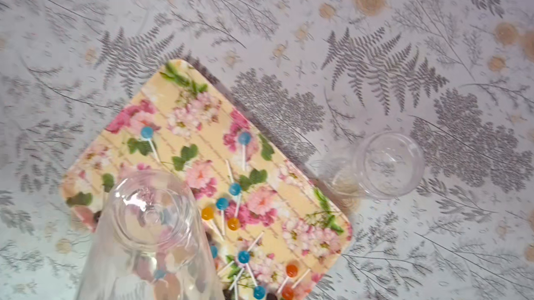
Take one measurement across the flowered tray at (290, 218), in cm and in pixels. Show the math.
Physical size ~ 30.2 cm
Opposite edges: (112, 121), (306, 295)
Size in pixels = sqrt((306 - 112)**2 + (295 - 121)**2) = 261 px
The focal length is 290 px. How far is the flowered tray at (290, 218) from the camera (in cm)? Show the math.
Distance from the camera = focal length * physical size / size in pixels = 290 * 30.2 / 261 = 33.6 cm
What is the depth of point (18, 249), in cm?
35.1
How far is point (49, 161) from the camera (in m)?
0.36
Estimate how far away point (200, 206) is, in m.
0.35
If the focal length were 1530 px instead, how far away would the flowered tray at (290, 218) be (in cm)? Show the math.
Distance from the camera = focal length * physical size / size in pixels = 1530 * 30.2 / 261 = 177.0 cm
